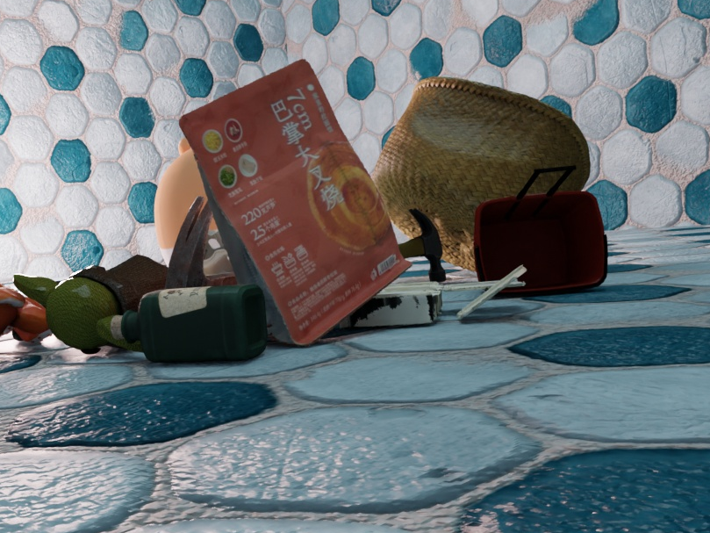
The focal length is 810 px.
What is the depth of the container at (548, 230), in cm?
94.3
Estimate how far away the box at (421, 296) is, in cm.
82.4
